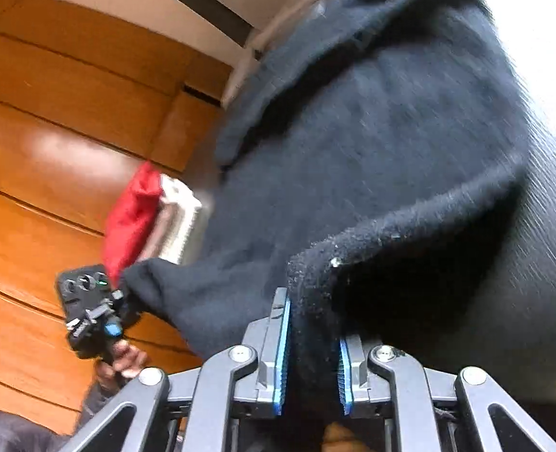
Report the depth value at point x=59, y=129. I need it in inches. Number only.
40.5
Estimate the camera's range to point x=134, y=135. I need it in inches. Number only.
48.6
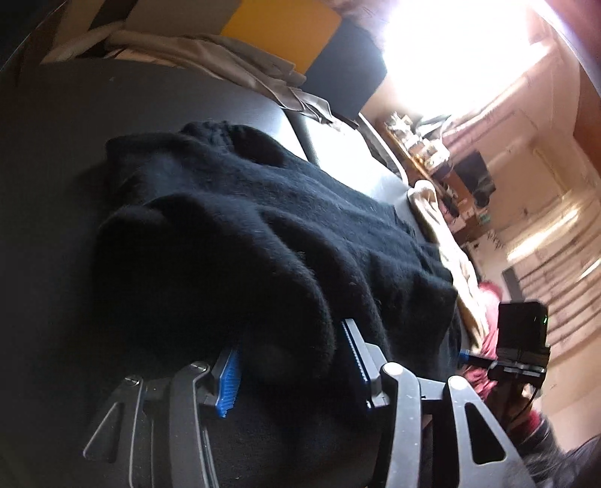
Report the depth value at point x=257, y=340. I need it in inches. Number only.
4.3
Estimate the camera's range to point x=159, y=321. I need it in inches. Number only.
3.8
